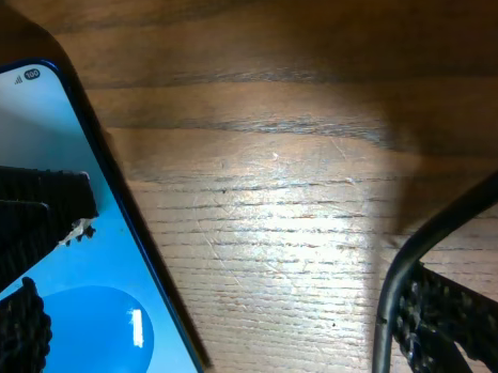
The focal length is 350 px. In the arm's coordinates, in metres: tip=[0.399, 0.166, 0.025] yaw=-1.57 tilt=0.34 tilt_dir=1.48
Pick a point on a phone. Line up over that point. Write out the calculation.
Phone: pixel (10, 117)
Spot straight below the gripper: (236, 242)
Offset right in the image ≈ -0.077 m
Offset up in the image ≈ 0.043 m
Image right, in the arm's axes = (cos(yaw), sin(yaw)) = (cos(-1.57), sin(-1.57)) = (0.001, -1.000)
Image up, in the arm's axes = (-sin(yaw), cos(yaw)) = (1.000, 0.001)
Move = offset right * image right + offset up * image up = -0.077 * (0.001, -1.000) + 0.043 * (1.000, 0.001) = (0.043, 0.077) m
Goal = tip + move = (0.399, 0.166) + (0.043, 0.077) = (0.442, 0.243) m
Distance to move = sqrt(0.043^2 + 0.077^2) = 0.088 m
Lined up already (within 0.02 m)? 0.088 >= 0.02, so no
